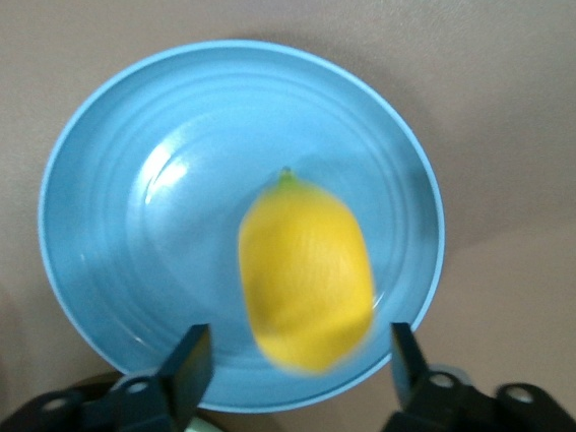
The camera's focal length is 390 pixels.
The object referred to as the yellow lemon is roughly 4 inches long.
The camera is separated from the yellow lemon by 7 inches.
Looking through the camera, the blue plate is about 8 inches away.
